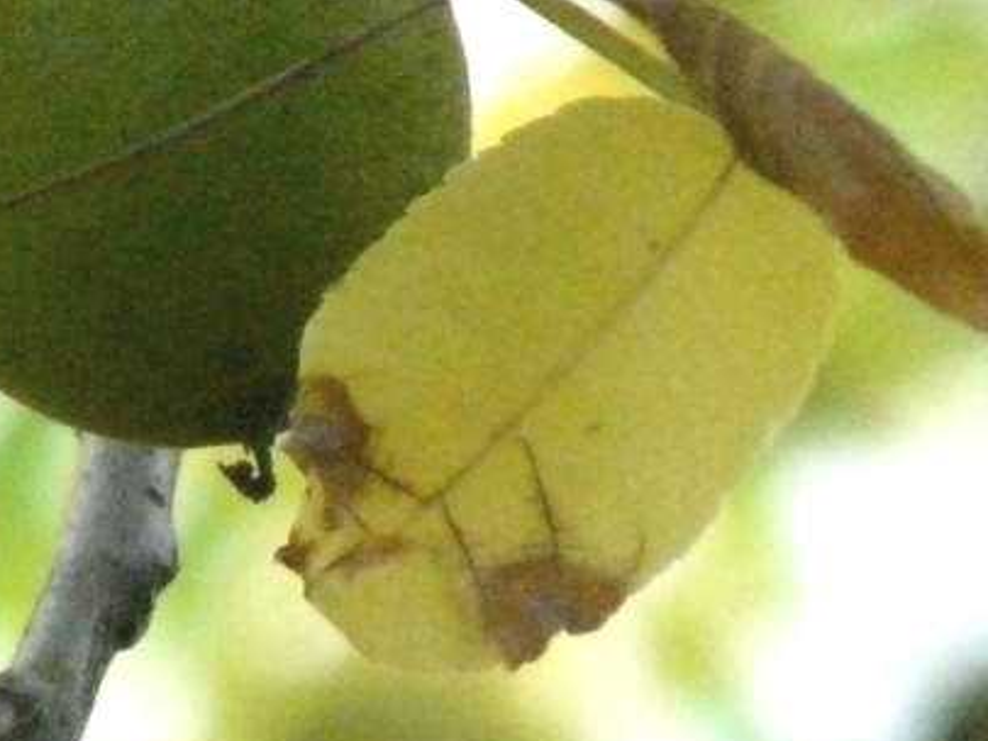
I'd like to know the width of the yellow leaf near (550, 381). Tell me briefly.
The breadth of the yellow leaf near (550, 381) is about 3.2 centimeters.
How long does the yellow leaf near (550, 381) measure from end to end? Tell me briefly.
A ruler laid along the yellow leaf near (550, 381) would read about 4.6 centimeters.
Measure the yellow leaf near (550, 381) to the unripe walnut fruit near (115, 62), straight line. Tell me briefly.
The yellow leaf near (550, 381) and the unripe walnut fruit near (115, 62) are 4.1 centimeters apart.
